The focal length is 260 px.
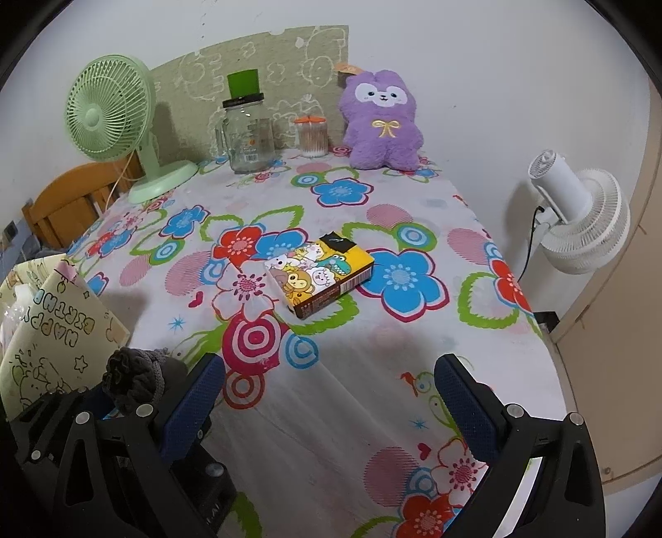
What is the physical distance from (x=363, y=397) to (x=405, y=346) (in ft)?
0.155

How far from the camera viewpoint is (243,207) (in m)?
0.313

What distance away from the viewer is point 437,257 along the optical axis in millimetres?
229

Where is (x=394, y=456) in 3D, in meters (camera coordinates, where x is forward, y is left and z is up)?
(0.115, -0.037, -0.096)

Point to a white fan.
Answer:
(579, 224)

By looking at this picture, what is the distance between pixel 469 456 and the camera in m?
0.108

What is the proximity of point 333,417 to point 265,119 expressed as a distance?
43.6cm

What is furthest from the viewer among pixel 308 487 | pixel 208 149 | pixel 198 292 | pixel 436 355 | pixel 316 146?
pixel 208 149

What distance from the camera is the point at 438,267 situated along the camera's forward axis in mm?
218

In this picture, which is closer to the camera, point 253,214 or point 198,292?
point 198,292

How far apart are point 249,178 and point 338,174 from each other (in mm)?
148

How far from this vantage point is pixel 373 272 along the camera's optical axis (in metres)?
0.216

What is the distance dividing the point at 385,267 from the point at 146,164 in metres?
0.524

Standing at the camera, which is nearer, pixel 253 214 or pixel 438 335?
pixel 438 335

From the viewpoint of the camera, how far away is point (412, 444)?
119 mm

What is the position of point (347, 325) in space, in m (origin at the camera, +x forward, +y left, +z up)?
(0.180, -0.013, -0.030)

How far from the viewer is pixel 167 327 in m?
0.182

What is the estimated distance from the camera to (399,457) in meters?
0.114
